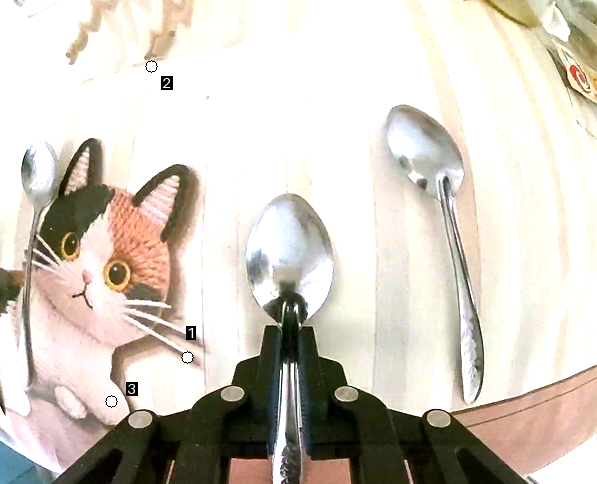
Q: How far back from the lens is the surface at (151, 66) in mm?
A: 141
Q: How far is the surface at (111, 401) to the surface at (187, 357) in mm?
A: 57
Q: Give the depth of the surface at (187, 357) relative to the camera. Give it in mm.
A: 122
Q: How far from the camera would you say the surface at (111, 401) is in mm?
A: 118
